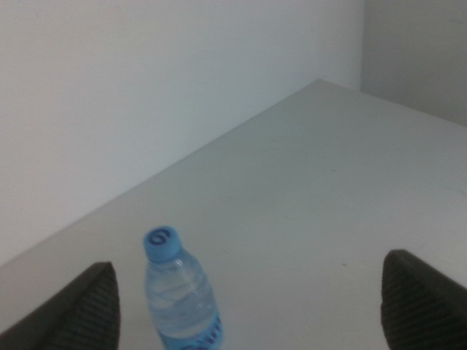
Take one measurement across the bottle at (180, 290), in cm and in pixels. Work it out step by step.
Real size: about 5.7 cm
Opposite edges: (147, 299), (208, 283)
Size in the image = sqrt((208 - 147)^2 + (299 - 283)^2) = 63 px
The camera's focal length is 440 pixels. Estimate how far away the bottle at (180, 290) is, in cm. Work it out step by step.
Distance = focal length * real size / size in the image = 440 * 5.7 / 63 = 39.8 cm
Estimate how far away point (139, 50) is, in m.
0.601
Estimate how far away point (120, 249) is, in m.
0.611
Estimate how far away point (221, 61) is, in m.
0.711
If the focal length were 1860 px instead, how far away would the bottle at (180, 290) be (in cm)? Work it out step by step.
Distance = focal length * real size / size in the image = 1860 * 5.7 / 63 = 168.3 cm
